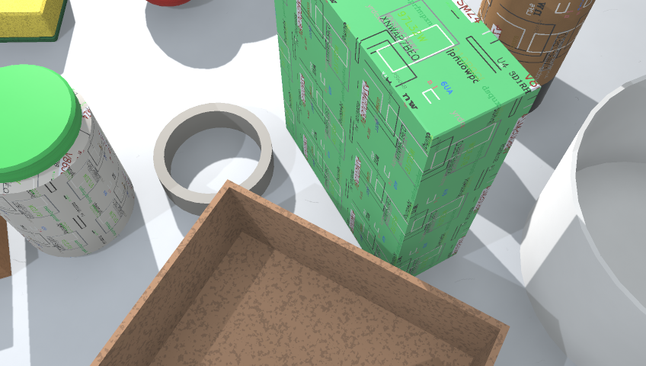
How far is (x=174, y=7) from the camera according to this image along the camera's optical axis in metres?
0.580

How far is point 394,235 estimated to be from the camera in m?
0.374

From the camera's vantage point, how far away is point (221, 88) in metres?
0.534

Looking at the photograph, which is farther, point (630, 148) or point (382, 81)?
point (630, 148)

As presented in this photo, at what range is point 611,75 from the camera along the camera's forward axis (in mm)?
540

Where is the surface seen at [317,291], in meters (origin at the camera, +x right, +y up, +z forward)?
(-0.004, -0.079, 0.441)

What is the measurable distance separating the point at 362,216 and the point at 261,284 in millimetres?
91

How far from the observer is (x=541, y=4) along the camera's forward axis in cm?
40.6

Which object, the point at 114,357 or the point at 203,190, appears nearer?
the point at 114,357

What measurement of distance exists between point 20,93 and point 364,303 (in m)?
0.267

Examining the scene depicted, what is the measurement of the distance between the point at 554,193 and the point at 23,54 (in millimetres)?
469

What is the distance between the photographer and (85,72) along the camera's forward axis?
0.542 meters

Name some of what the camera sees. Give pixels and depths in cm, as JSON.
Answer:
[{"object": "box", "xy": [401, 116], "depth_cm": 28.5}]

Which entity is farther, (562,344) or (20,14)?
(20,14)

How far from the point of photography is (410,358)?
418 mm

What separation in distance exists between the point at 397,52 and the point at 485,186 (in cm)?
11.3

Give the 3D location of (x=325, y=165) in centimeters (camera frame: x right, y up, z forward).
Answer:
(0.2, 1.3, 44.9)

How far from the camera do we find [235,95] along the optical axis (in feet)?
1.738
